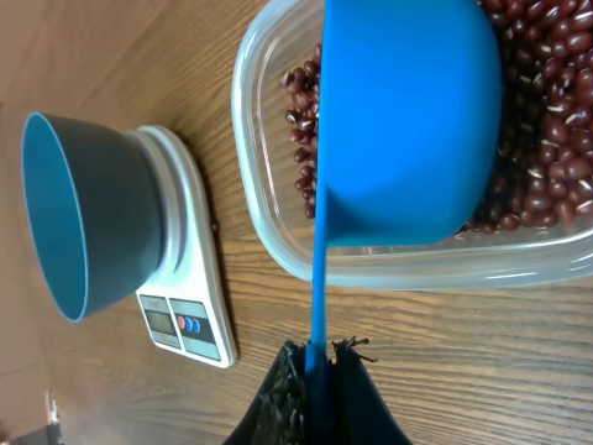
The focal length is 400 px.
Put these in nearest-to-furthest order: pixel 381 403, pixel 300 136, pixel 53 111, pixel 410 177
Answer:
pixel 381 403 → pixel 410 177 → pixel 300 136 → pixel 53 111

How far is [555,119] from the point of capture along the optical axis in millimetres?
115

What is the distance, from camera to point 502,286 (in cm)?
11.0

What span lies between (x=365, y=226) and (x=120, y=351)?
0.57 metres

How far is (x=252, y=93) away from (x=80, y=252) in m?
0.31

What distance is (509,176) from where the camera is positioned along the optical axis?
0.13 meters

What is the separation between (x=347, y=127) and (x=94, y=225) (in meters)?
0.23

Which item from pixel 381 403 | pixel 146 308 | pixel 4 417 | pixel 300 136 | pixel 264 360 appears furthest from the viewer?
pixel 4 417

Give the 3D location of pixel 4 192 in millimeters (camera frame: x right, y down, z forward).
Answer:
(-678, -71, 987)

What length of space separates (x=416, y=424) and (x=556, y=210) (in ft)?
0.53

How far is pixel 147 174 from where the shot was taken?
32.2 centimetres

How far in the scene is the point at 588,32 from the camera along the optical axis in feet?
0.35

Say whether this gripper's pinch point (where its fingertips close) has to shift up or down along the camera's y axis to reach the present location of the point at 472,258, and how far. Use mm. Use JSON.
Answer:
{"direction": "up", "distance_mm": 23}

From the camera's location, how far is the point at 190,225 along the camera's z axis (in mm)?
338

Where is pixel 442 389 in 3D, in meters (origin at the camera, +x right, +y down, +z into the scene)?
(0.079, 0.090, 0.209)

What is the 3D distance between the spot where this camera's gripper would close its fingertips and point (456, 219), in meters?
0.06

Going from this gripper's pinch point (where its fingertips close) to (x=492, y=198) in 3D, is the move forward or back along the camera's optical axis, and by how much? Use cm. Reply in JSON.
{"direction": "forward", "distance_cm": 3.8}

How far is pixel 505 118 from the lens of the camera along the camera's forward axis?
0.13 metres

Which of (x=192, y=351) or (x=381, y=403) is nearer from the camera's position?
(x=381, y=403)

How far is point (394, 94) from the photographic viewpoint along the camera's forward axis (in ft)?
0.35

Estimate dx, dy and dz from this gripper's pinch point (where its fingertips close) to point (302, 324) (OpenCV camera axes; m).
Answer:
(-0.003, 0.038, 0.192)

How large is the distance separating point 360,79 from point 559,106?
0.206ft

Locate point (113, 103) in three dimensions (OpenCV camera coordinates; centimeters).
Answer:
(-21.2, -13.9, 48.3)

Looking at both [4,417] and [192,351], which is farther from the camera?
[4,417]

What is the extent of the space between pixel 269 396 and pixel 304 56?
14.9 cm

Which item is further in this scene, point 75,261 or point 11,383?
point 11,383

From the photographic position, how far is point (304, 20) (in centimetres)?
15.8
